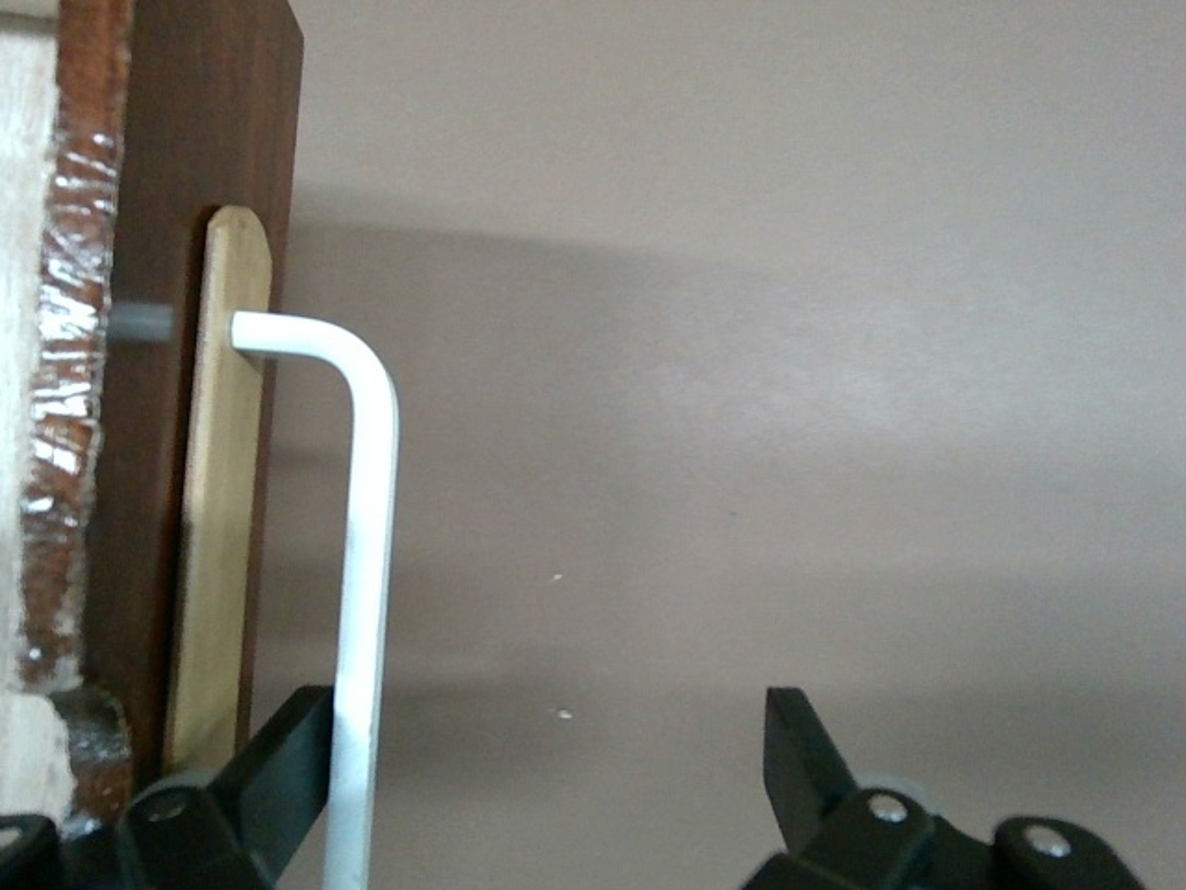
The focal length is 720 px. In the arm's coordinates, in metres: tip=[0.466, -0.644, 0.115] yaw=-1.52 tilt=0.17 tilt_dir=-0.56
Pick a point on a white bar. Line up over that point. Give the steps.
White bar: at (256, 332)
Where the gripper would land: (543, 624)
Error right in the image ≈ -0.057 m
Error up in the image ≈ 0.084 m
Image right, in the arm's axes = (cos(yaw), sin(yaw)) = (cos(-1.52), sin(-1.52)) = (0.051, -0.999)
Image up, in the arm's axes = (-sin(yaw), cos(yaw)) = (0.999, 0.051)
Move = error right * image right + error up * image up = -0.057 * (0.051, -0.999) + 0.084 * (0.999, 0.051) = (0.081, 0.061) m
Target = tip + move = (0.466, -0.644) + (0.081, 0.061) = (0.547, -0.583) m
Distance to move = sqrt(0.081^2 + 0.061^2) = 0.101 m
Lined up before the move (within 0.02 m)? 0.101 >= 0.02, so no
